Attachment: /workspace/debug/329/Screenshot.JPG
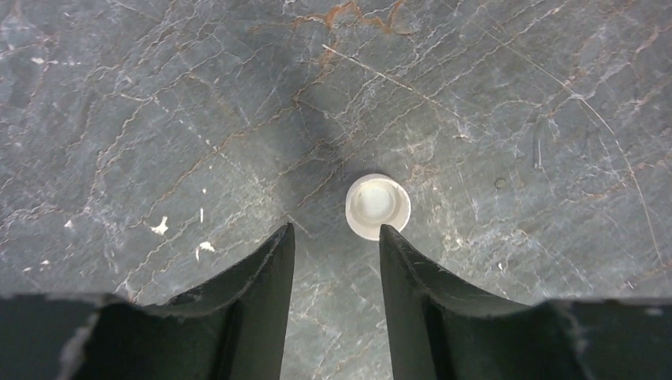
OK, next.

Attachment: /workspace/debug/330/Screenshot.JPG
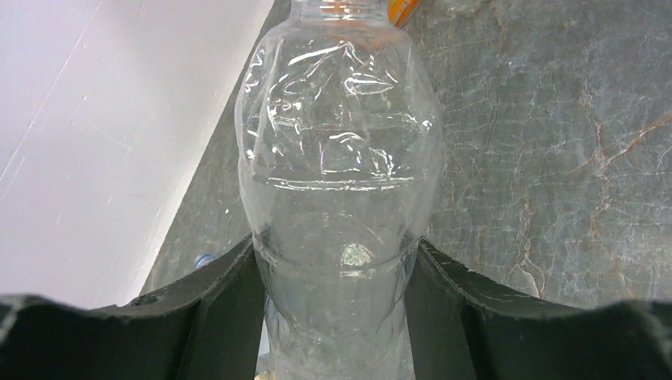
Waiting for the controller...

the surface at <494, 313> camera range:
0.06 metres
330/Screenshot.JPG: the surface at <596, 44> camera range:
0.30 metres
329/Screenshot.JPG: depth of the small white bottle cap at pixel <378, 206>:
0.17 metres
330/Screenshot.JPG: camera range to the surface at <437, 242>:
0.32 metres
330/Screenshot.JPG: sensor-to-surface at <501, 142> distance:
0.32 metres
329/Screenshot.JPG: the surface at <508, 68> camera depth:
0.16 metres
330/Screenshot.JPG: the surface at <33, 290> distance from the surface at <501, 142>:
0.68 metres
